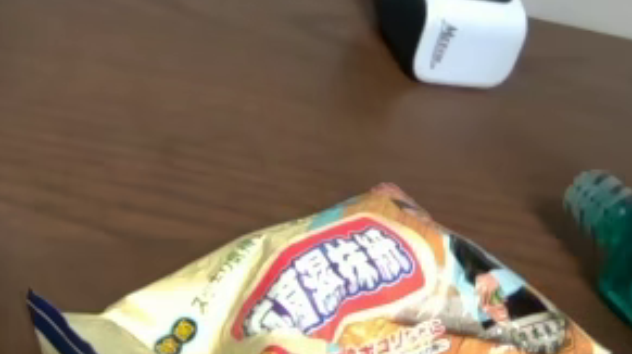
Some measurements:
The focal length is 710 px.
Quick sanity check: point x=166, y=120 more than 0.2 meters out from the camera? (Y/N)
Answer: Y
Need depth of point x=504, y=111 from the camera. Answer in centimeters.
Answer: roughly 53.4 centimeters
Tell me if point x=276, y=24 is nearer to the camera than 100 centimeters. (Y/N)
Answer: Y
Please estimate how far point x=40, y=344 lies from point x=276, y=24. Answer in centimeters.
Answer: roughly 32.2 centimeters
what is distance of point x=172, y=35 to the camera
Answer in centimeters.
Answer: roughly 46.3 centimeters
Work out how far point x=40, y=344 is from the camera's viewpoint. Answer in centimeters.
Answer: roughly 26.1 centimeters
